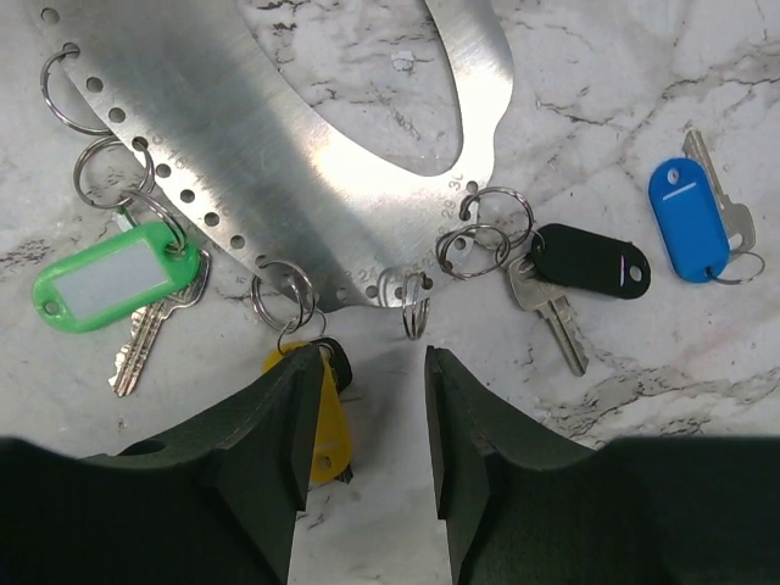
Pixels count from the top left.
Pick the item nearer the photo's left edge: the green-tagged key @ x=90, y=289 or the yellow-tagged key @ x=332, y=457?
Answer: the green-tagged key
Which would survive longer if the image were gradually cropped from the left: the green-tagged key @ x=90, y=289 or the blue-tagged key @ x=684, y=204?
Answer: the blue-tagged key
Suppose someone exchanges the positions of the blue-tagged key @ x=684, y=204 and the yellow-tagged key @ x=332, y=457; where would the blue-tagged key @ x=684, y=204 sit relative to the yellow-tagged key @ x=332, y=457 in the photo, right or left?
Answer: left
Viewing the camera frame correctly, on which side of the gripper is the black-tagged key @ x=573, y=256, left or right?
Answer: right
